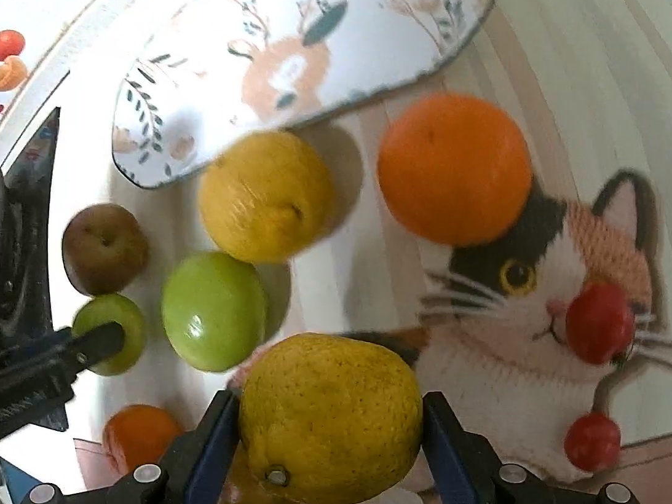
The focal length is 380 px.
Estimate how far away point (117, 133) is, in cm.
23.9
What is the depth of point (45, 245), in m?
0.34
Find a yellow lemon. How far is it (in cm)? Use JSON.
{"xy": [331, 418], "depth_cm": 9.1}
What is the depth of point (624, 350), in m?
0.12
